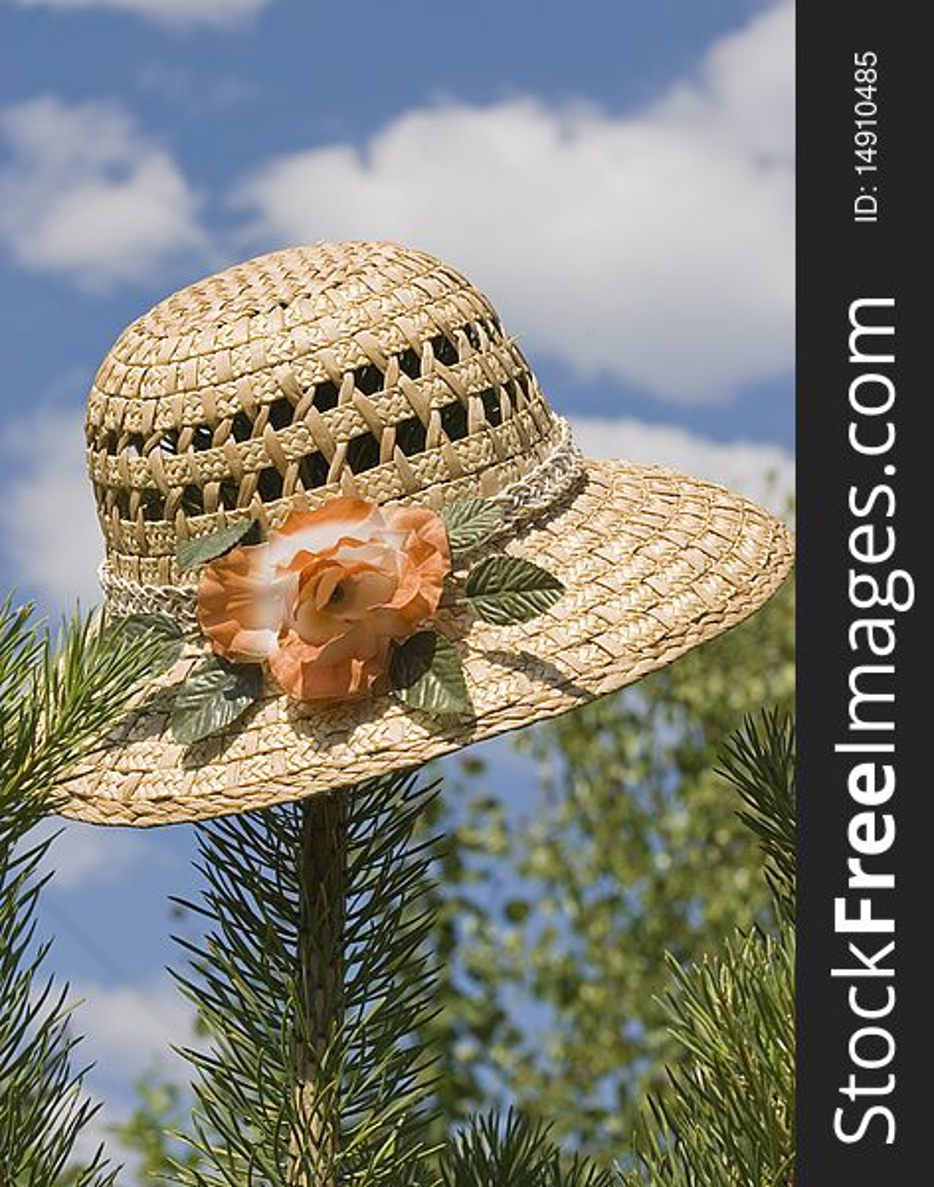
> Next, the distance between the woven straw brim seen at [517, 675] and the straw hat seen at [380, 434].
About 4.3 in.
> Judging from the image, how far is the orange fabric rose seen at [327, 594] from the hat crown seen at [305, 398]?
Roughly 3.0 in in a straight line.
> Is it more than 24 in from the camera to the orange fabric rose?
yes
> Estimate depth: the straw hat.
41.8 in, roughly.
> Say the depth of the woven straw brim.
Roughly 40.6 in.
> Could you work out the distance between the spot at [351, 260] and the hat band trim seen at [513, 521]?
Around 5.0 in.
> Checking: how far is the spot at [420, 457] from the spot at [752, 986]?
It comes to 9.2 in.
